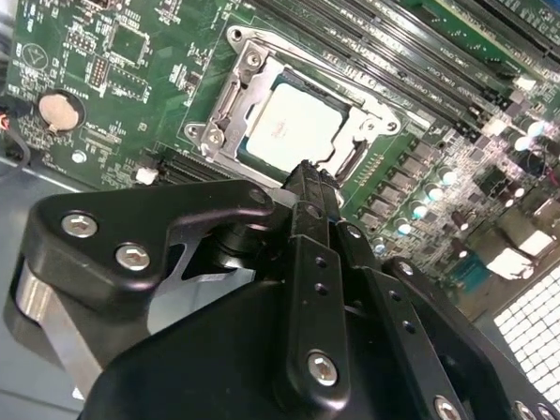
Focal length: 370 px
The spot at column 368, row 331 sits 8.6 centimetres from the camera.
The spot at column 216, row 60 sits 18.6 centimetres from the camera.
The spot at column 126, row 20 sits 17.6 centimetres from the camera.
